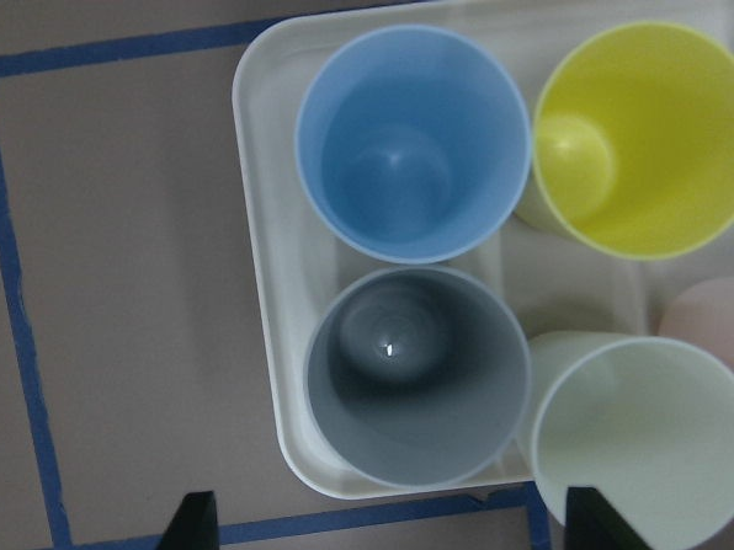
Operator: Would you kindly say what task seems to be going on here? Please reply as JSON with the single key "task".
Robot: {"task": "arranging cups in a tray"}
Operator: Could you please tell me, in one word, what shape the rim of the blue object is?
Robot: Round
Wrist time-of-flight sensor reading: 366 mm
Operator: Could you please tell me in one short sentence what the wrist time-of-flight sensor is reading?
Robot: The wrist time-of-flight sensor is reading 366 mm.
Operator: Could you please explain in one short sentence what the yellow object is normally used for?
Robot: It is normally used for holding drinks.
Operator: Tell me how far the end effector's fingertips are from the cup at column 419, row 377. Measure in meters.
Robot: 0.10 metres.
